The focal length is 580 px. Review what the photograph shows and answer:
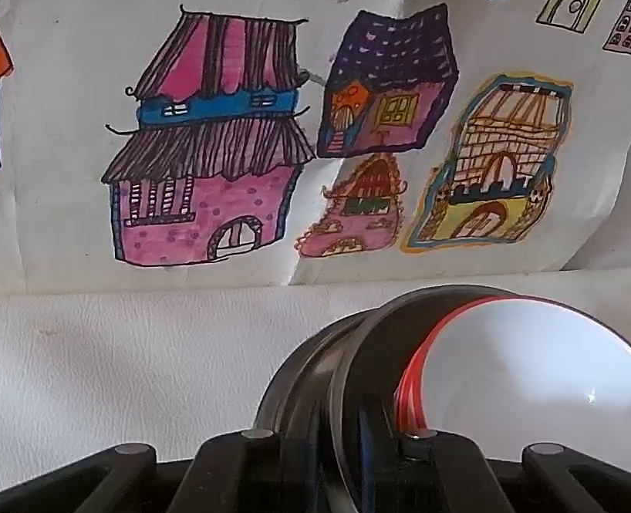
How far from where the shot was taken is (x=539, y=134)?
272mm

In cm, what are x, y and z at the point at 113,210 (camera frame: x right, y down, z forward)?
(-7.9, -1.8, 21.6)

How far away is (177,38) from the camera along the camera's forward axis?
0.591 ft

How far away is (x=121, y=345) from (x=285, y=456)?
132 millimetres

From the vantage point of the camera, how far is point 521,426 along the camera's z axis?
176 mm

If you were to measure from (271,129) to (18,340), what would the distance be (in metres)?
0.128

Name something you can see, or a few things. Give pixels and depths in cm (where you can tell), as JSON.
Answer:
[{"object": "white bowl", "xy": [554, 396], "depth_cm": 17.9}, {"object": "dark bowl", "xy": [384, 342], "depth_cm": 16.2}, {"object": "steel bowl", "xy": [291, 388]}]

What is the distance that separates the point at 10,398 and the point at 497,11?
0.242 m

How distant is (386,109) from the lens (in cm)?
22.9

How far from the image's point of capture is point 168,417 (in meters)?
0.198

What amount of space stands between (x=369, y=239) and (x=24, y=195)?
0.509 feet

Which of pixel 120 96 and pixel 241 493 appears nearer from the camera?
pixel 241 493

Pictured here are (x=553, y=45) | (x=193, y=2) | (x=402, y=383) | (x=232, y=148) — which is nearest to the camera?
(x=402, y=383)

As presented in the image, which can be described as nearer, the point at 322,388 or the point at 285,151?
the point at 322,388

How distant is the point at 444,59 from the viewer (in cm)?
22.3

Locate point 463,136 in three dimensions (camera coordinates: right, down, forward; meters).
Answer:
(0.067, -0.055, 0.254)

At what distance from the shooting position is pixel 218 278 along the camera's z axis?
256 millimetres

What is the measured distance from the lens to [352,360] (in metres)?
0.155
